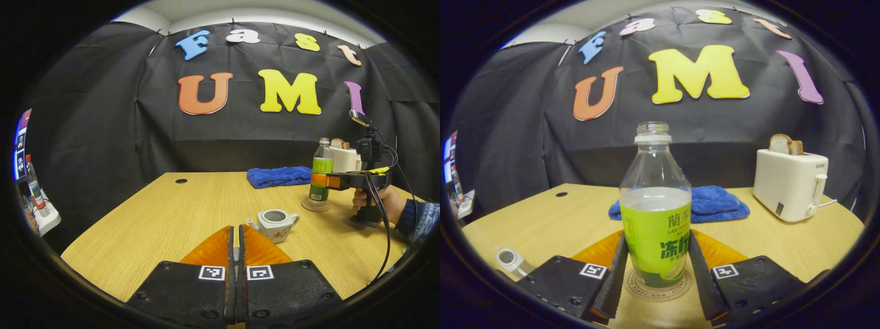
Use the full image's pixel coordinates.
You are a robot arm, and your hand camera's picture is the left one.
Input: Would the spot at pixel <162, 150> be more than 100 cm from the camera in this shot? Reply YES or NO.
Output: NO
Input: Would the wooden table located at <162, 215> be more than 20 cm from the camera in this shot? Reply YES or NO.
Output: YES
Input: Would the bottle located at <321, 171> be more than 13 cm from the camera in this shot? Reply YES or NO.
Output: YES
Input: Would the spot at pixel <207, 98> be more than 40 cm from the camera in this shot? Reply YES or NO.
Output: YES
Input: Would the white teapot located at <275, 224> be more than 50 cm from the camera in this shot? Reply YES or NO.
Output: NO
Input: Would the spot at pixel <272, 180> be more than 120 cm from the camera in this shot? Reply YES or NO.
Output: NO
